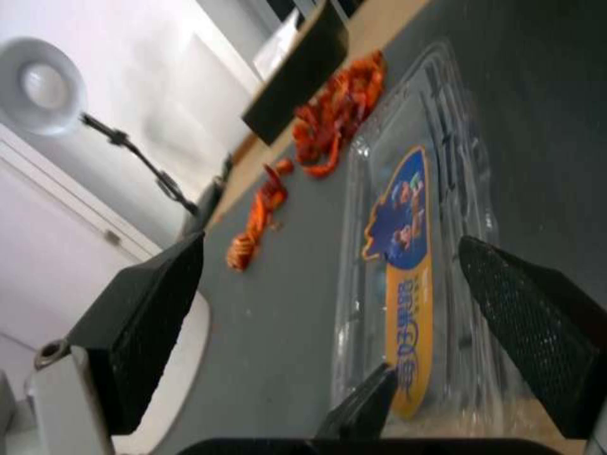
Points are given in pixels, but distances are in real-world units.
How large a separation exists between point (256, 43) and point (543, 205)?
0.751m

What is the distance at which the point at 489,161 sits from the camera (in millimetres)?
216

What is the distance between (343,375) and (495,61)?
0.233 metres

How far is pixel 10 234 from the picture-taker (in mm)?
844

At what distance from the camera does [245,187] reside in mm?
673

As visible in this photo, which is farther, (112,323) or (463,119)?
(463,119)

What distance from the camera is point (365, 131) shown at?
37.3cm

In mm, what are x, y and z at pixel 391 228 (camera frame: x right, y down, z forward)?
(74, -3, 261)

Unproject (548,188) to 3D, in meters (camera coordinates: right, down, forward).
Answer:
(0.142, -0.020, 0.177)

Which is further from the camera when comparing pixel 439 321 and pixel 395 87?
pixel 395 87

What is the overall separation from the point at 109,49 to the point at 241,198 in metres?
0.452

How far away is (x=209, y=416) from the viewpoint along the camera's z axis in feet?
1.141

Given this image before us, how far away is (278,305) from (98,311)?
271mm

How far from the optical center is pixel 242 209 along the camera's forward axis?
0.607 meters

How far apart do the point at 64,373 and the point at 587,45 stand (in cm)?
29.4

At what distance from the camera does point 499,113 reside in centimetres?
22.8

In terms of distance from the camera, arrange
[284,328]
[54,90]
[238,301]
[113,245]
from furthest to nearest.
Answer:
[113,245] → [54,90] → [238,301] → [284,328]

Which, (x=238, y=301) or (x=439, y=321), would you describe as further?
(x=238, y=301)

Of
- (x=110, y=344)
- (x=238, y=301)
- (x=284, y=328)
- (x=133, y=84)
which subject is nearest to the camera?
(x=110, y=344)

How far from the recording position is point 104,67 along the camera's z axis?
2.525 ft

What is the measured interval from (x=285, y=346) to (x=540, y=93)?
0.839ft

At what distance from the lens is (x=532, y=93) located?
0.702 feet

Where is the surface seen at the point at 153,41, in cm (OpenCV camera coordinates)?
(-35.4, -33.9, 70.8)
